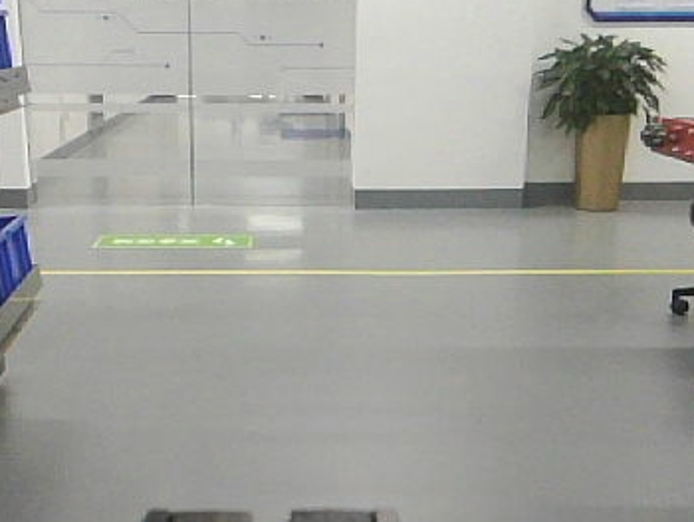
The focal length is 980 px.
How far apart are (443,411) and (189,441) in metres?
0.688

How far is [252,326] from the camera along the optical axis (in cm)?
331.8

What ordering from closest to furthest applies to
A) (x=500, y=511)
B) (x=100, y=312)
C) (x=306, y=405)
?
1. (x=500, y=511)
2. (x=306, y=405)
3. (x=100, y=312)

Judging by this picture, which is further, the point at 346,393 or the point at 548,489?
the point at 346,393

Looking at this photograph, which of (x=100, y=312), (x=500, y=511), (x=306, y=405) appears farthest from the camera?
(x=100, y=312)

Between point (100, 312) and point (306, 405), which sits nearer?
point (306, 405)

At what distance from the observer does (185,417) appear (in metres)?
2.533

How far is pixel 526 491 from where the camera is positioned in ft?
7.159

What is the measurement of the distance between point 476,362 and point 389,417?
21.24 inches

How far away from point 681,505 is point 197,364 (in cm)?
142.1

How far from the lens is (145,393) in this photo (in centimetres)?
268.6

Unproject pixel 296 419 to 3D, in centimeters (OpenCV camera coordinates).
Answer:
(-13.0, 41.7, 253.9)

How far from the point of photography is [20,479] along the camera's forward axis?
2151mm

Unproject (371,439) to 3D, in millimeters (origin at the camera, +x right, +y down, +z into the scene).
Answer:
(64, 445, 2424)

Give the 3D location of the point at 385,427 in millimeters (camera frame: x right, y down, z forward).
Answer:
(101, 428, 2497)

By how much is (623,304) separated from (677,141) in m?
1.191

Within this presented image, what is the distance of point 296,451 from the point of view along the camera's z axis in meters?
2.344

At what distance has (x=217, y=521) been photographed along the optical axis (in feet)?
0.357

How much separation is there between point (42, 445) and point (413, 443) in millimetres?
917

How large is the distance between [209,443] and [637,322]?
173.2cm

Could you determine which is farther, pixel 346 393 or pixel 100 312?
pixel 100 312

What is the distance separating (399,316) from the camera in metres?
3.459

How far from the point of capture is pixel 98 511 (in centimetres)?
201.8
